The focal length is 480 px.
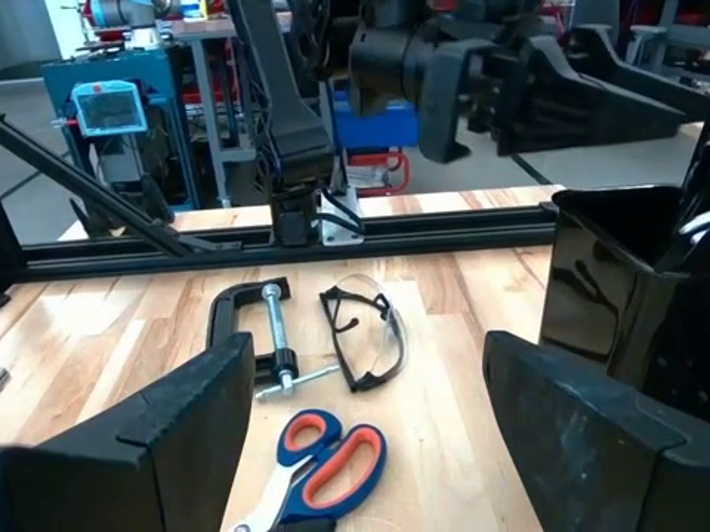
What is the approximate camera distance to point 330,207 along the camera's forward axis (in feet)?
1.97

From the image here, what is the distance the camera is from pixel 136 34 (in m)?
2.00

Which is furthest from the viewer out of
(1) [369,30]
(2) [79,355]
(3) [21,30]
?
(3) [21,30]

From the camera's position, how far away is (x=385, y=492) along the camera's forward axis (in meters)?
0.32

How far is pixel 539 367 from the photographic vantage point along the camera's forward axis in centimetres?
8.8

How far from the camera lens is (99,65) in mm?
1994

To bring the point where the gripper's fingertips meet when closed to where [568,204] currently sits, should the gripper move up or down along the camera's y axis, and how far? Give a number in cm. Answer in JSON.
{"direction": "up", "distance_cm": 5.2}

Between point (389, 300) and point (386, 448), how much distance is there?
153mm

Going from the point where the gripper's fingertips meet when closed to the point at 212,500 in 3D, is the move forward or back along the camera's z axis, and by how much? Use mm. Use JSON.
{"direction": "back", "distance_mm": 32}

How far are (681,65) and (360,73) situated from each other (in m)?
3.92

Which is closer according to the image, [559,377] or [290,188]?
[559,377]

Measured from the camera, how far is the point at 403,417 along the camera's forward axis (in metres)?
0.37

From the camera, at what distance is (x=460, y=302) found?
0.50m

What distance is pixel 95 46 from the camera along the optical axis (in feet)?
6.81

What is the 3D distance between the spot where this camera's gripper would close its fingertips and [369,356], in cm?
32.5

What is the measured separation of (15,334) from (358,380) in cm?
36.9

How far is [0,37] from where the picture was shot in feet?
13.68

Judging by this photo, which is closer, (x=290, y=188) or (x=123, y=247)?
(x=290, y=188)

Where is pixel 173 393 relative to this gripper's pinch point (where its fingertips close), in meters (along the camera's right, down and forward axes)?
(-0.031, 0.001, -0.038)

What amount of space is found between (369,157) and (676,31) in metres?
2.23

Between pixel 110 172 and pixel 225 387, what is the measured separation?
2.67 meters

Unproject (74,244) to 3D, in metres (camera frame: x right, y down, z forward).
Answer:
(-0.374, -0.029, 0.610)

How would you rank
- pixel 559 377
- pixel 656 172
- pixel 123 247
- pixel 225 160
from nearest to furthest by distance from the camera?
pixel 559 377 → pixel 123 247 → pixel 225 160 → pixel 656 172

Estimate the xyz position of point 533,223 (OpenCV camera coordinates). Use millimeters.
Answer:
(225, -54, 622)

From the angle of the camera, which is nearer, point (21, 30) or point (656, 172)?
point (656, 172)

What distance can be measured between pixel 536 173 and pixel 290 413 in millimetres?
2790

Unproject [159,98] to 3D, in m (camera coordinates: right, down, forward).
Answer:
(-0.886, -0.758, 2.094)
